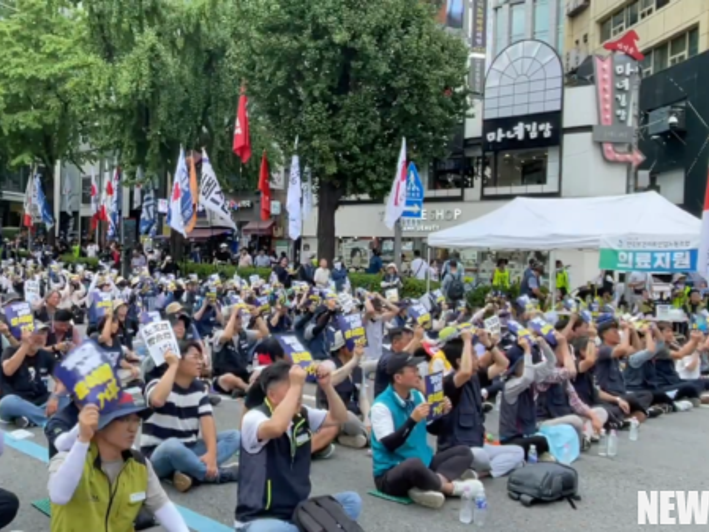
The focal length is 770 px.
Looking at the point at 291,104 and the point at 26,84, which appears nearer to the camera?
the point at 291,104

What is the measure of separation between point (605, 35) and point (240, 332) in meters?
33.3

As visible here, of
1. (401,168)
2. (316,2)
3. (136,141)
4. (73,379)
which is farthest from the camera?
(136,141)

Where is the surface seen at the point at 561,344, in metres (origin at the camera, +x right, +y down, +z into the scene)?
(2.03, 0.78, 7.53)

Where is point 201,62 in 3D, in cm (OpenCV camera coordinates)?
(-520, -692, 2611)

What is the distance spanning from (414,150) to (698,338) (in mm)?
13656

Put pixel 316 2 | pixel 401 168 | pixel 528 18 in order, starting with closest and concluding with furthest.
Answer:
pixel 401 168
pixel 316 2
pixel 528 18

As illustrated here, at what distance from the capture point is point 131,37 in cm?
2673

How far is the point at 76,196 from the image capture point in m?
54.5

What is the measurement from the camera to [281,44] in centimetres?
2117

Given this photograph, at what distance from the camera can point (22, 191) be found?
207 ft

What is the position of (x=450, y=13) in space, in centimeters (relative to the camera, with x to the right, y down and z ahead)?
(487, -1278, 3879)

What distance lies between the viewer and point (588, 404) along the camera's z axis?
8323 millimetres

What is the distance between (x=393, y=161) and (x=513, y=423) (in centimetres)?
1604

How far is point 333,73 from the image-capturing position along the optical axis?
2174 cm

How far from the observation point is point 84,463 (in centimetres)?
352

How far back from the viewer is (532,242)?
16184 mm

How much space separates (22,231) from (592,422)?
40.6m

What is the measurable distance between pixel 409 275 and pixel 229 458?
666 inches

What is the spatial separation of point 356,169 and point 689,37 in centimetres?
1740

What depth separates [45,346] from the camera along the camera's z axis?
8.35 meters

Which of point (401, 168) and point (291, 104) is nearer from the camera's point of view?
point (401, 168)

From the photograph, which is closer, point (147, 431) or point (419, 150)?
point (147, 431)
